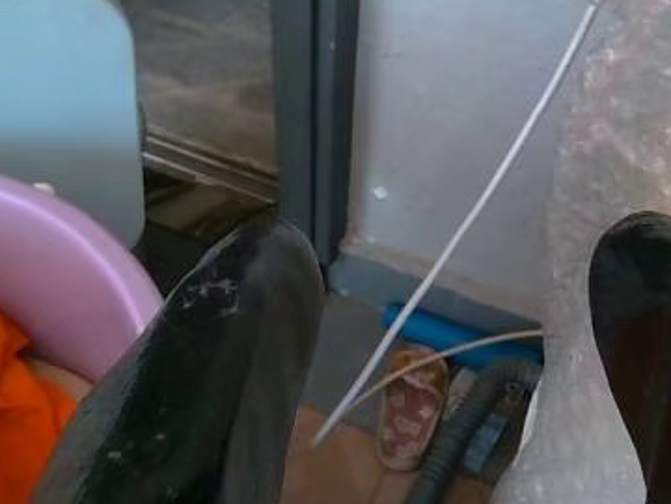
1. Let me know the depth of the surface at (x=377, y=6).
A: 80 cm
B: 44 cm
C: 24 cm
A
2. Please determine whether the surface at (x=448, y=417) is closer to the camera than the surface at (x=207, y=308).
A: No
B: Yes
A
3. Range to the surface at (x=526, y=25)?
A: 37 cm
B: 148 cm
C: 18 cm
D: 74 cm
D
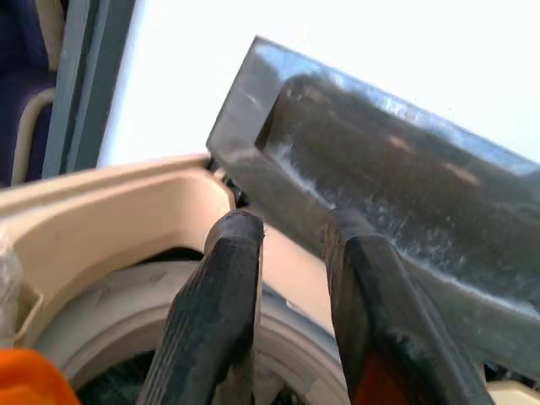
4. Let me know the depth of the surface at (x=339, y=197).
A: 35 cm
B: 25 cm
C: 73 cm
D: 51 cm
A
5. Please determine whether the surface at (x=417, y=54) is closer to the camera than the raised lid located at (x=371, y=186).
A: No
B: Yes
A
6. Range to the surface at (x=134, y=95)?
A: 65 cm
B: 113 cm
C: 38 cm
A
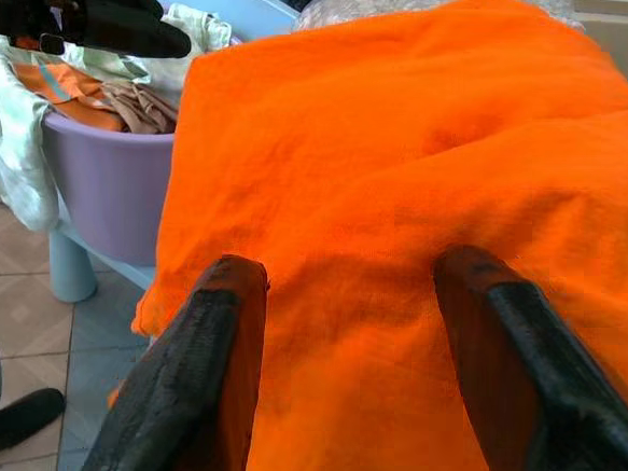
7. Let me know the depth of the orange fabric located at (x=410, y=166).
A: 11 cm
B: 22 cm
A
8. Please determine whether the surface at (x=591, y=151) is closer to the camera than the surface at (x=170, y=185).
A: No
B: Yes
B
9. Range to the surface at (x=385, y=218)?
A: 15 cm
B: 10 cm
B
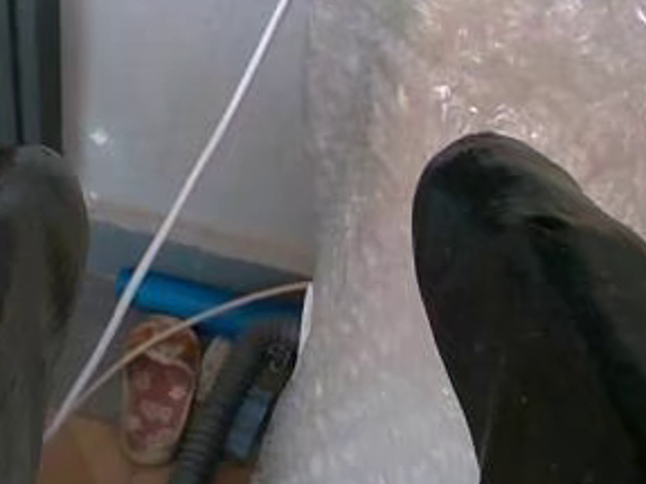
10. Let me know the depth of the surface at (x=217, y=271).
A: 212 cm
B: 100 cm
B
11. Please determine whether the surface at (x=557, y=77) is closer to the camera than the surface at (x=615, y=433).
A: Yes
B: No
B
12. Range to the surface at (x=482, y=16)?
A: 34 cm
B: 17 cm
B
